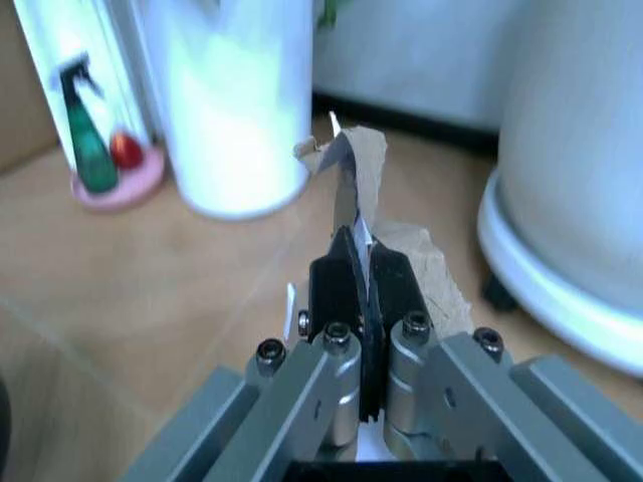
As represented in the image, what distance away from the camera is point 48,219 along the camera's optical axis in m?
0.734

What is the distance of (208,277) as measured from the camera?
62.2 cm

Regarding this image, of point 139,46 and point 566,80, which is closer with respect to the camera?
point 566,80

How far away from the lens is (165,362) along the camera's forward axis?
1.668 ft

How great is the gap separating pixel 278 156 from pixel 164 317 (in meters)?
0.329

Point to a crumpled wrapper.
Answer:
[364,182]

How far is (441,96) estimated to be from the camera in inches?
35.25

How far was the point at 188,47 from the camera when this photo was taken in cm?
55.8

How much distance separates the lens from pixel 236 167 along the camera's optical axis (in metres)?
0.665

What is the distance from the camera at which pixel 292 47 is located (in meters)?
0.619

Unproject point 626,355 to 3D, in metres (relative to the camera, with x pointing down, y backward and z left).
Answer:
(0.109, -0.409, -0.398)

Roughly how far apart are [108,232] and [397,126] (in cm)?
79.7

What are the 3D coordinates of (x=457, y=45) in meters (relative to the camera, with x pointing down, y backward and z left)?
(-0.385, -0.830, -0.365)

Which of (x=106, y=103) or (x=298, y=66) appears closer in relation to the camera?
(x=298, y=66)

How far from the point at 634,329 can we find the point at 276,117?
24.05 inches

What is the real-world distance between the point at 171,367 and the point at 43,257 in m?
0.386

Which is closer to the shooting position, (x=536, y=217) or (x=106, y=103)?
(x=536, y=217)

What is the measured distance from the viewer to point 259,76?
0.595m
